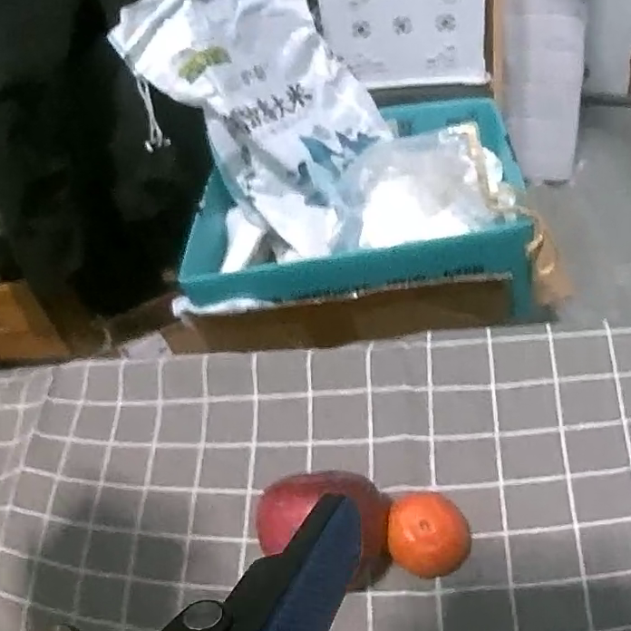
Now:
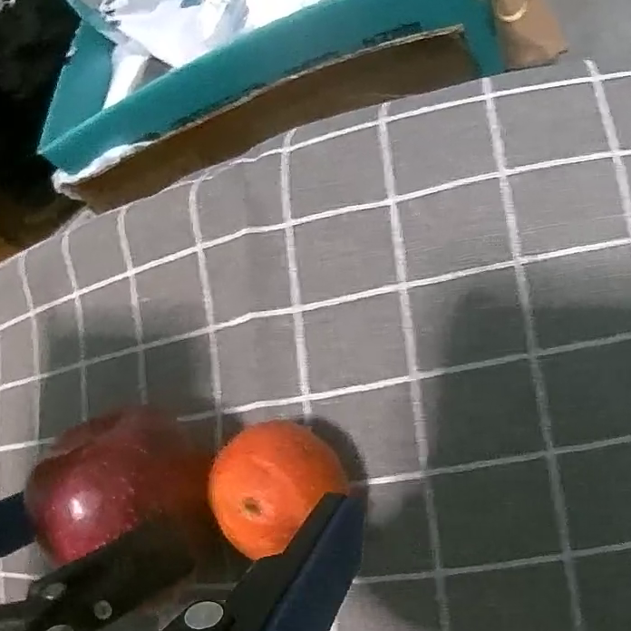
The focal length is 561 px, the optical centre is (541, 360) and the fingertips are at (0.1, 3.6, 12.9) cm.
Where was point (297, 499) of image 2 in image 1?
[451, 525]
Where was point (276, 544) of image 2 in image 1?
[434, 548]
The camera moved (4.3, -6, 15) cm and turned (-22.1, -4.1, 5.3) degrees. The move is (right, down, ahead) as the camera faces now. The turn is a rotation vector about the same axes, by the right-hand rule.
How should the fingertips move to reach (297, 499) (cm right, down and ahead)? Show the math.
Same point in image 1: (451, 525)
Lens distortion: too large to triangulate
Depth ≈ 14.1 cm
Right of the camera ≈ -6.7 cm
Down from the camera ≈ 3.8 cm
From the fingertips = (right, down, depth) − fingertips = (-6.7, 3.8, 14.1) − (0.1, 3.6, 12.9) = (-6.8, 0.2, 1.2) cm
Would the fingertips close on that exact spot? no
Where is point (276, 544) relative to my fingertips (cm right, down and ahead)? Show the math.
Same point in image 1: (434, 548)
Lens distortion: large, but it has little effect on this depth
Corrected for the turn = (434, 548) rotated by (22.1, 4.1, -5.3) degrees = (487, 331)
Parallax in y = 331 − 544 = -213 px
Pixels from centre = 331 − 360 = -29 px
Depth = (focal length × move down − pixels from centre × move ahead) ÷ parallax = (561 × (-6) − (-29) × 15) ÷ (-213) = (-3366 − (-435)) ÷ (-213) = -2931 ÷ (-213) = 13.8 cm
Right of the camera ≈ -7.4 cm
Down from the camera ≈ 5.1 cm
From the fingertips = (right, down, depth) − fingertips = (-7.4, 5.1, 13.8) − (0.1, 3.6, 12.9) = (-7.5, 1.5, 0.9) cm
Would the fingertips close on that exact spot? no
